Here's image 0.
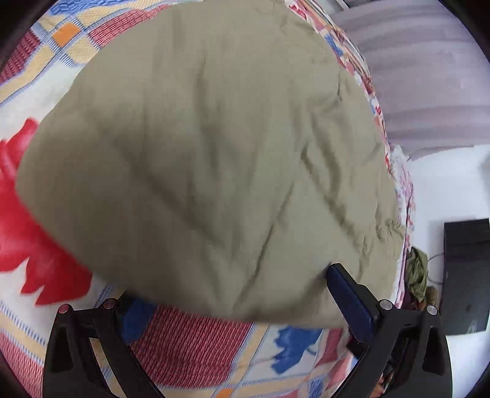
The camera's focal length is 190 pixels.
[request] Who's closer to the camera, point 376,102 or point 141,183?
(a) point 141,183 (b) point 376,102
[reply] (a)
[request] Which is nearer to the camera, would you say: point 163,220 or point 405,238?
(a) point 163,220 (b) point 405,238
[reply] (a)
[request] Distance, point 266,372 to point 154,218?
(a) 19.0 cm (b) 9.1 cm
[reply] (a)
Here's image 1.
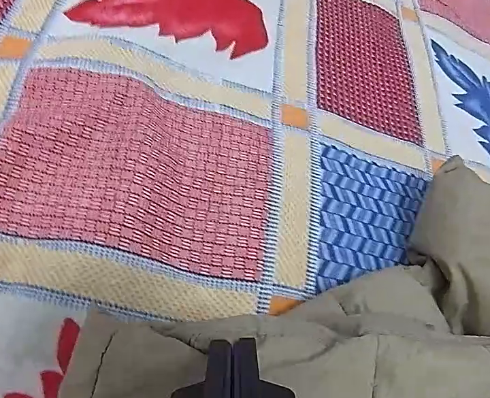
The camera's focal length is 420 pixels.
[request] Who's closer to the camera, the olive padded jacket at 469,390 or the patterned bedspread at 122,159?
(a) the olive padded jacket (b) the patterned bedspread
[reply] (a)
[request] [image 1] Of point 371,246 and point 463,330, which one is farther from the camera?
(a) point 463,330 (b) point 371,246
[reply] (b)
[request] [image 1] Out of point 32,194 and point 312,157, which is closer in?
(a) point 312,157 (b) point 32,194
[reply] (b)
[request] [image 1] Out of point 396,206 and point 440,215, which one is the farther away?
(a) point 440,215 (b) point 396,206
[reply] (b)
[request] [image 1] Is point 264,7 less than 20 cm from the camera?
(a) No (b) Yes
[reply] (a)
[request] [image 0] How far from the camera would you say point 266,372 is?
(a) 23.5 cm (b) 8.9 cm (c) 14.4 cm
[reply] (c)
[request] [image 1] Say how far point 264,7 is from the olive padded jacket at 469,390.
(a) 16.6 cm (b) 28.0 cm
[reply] (b)
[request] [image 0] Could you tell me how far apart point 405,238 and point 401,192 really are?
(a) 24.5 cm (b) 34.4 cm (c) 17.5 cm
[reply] (a)
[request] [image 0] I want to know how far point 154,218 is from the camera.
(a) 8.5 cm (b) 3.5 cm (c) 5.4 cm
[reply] (a)
